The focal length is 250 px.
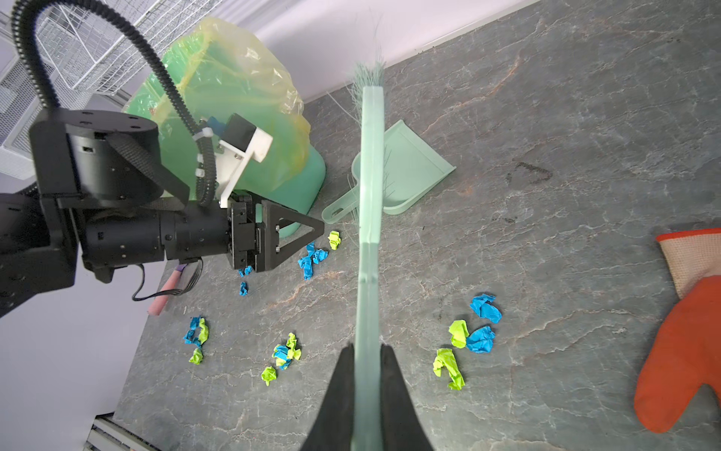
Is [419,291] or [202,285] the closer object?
[419,291]

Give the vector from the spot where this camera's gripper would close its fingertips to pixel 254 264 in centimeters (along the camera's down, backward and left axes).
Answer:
(-0.4, -17.1, 11.5)

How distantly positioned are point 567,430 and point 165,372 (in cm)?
70.0

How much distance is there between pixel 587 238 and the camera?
0.896ft

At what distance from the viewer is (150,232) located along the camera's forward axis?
22.7 cm

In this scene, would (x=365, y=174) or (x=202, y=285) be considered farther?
(x=202, y=285)

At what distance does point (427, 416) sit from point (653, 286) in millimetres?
254

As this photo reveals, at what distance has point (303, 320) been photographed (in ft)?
1.35

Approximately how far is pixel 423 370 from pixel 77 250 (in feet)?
1.15

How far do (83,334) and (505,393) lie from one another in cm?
89.0

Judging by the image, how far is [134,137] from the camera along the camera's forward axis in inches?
7.40

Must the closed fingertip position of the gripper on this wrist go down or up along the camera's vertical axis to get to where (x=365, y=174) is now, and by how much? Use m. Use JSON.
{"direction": "up", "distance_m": 0.068}

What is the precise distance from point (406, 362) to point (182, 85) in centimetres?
39.7

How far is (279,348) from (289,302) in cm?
7.0

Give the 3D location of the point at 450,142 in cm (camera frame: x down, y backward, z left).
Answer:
(-11.0, -39.7, -13.4)

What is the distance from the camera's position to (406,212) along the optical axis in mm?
392

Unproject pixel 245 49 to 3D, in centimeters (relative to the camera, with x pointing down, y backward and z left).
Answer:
(-20.2, -32.5, 15.4)

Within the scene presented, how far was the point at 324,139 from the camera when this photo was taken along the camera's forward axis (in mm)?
552

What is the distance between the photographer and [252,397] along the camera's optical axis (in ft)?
1.34

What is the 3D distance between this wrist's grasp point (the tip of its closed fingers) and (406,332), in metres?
0.26

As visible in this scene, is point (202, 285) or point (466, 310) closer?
point (466, 310)

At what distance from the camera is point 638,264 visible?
0.810 feet

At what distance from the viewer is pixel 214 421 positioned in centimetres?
43.0

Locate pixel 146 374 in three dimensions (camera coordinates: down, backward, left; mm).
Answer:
(332, -572, 495)

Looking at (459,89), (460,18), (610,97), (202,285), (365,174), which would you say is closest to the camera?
(365,174)

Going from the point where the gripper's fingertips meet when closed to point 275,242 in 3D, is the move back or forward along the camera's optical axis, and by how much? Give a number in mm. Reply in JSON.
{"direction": "forward", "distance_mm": 168}

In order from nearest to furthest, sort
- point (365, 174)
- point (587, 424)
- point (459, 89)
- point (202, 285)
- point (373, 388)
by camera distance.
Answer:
1. point (373, 388)
2. point (365, 174)
3. point (587, 424)
4. point (459, 89)
5. point (202, 285)
